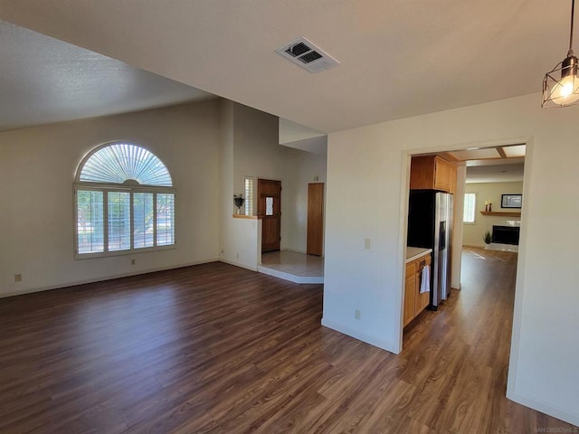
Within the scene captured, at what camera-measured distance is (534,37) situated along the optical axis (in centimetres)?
136

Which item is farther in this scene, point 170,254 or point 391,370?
point 170,254

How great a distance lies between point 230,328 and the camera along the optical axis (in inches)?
131

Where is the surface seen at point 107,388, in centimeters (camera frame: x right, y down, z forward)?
(-156, 147, 224)

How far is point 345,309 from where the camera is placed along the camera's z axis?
3.26 m

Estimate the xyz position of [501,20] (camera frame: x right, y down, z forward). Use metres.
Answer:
(1.01, -0.93, 1.24)

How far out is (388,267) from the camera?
2883 millimetres

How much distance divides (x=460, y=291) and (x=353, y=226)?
10.3 feet

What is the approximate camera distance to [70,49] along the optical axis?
6.45ft

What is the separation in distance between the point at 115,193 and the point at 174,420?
4723mm

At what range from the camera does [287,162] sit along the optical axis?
309 inches

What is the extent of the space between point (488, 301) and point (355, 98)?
420 centimetres

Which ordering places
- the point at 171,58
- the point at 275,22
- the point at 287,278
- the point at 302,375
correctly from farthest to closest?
the point at 287,278, the point at 302,375, the point at 171,58, the point at 275,22

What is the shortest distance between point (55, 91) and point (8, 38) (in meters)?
1.14

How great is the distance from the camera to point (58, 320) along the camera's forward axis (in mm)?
3449

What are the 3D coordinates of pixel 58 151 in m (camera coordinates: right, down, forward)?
(-4.05, -1.15, 4.58)

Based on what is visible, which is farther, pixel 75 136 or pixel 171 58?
pixel 75 136

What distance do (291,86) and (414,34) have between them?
890 millimetres

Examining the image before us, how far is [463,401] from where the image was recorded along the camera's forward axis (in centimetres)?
214

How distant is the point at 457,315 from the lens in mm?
3787

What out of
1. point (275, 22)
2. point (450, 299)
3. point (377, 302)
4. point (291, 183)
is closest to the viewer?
point (275, 22)

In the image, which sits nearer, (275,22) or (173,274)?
(275,22)

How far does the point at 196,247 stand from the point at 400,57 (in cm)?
611
